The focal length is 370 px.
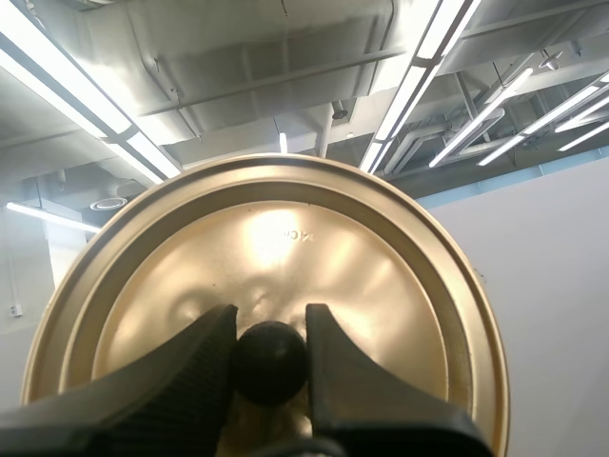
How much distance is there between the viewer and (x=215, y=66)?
2.08 meters

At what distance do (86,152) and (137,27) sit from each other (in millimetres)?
1106

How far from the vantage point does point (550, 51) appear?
314.5cm

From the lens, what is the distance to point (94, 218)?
420.0cm

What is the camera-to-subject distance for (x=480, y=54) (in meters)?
2.74

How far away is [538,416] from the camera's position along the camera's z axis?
0.60 metres

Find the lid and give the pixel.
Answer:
[286, 239]

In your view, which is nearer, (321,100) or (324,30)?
(324,30)

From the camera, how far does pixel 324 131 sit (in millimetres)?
4353

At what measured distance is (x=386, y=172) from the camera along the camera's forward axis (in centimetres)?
547.5

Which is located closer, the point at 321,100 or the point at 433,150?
the point at 321,100

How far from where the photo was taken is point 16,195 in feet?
10.69

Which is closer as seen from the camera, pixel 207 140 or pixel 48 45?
pixel 48 45

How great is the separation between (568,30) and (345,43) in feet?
6.14

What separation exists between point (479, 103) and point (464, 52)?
2276 millimetres

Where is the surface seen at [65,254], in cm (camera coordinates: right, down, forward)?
(-277.6, 30.5, 413.7)

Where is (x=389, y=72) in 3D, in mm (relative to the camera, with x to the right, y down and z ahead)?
(567, -1120, 2664)

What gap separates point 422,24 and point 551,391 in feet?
7.15
